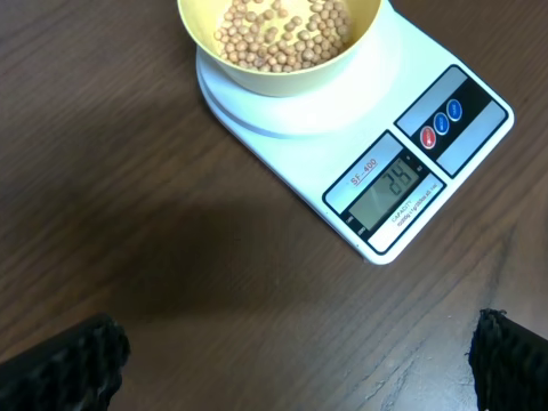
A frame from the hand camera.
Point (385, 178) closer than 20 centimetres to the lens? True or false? False
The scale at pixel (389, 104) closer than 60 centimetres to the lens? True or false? True
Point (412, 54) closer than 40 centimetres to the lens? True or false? True
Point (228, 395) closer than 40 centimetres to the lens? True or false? True
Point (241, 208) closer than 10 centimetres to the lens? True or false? False
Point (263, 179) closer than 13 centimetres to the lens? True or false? False
